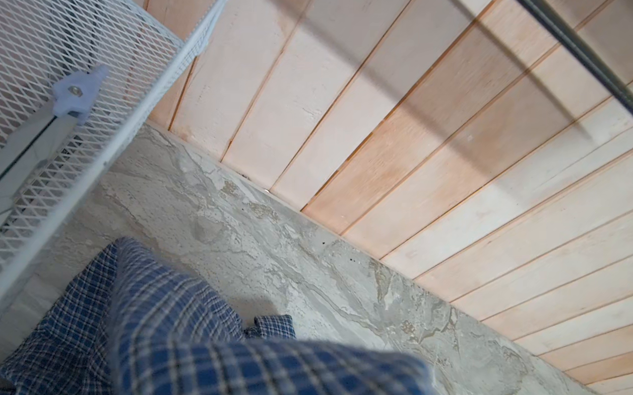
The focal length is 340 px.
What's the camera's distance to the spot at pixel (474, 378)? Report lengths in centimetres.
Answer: 44.2 centimetres, roughly.
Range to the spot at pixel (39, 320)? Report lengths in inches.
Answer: Somewhere near 7.6 inches.
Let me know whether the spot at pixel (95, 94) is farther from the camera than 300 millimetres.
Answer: no
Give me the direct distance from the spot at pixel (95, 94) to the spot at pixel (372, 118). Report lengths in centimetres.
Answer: Somewhere around 26.7 centimetres.
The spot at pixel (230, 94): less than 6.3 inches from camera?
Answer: no
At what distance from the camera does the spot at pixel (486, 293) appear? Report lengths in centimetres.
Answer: The camera is 52.5 centimetres from the spot at pixel (486, 293).
